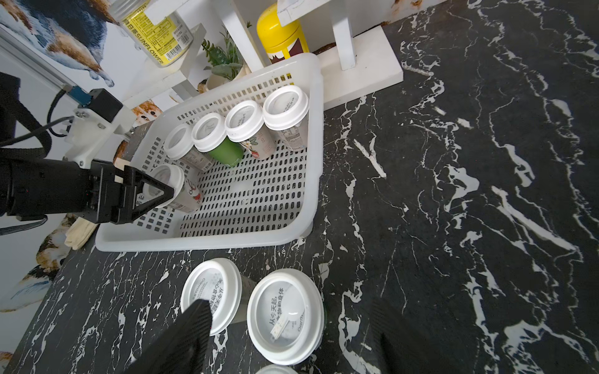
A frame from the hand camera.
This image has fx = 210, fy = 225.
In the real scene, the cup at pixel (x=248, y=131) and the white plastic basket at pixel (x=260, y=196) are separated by 0.10 m, point to point.
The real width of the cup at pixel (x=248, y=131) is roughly 0.06 m.
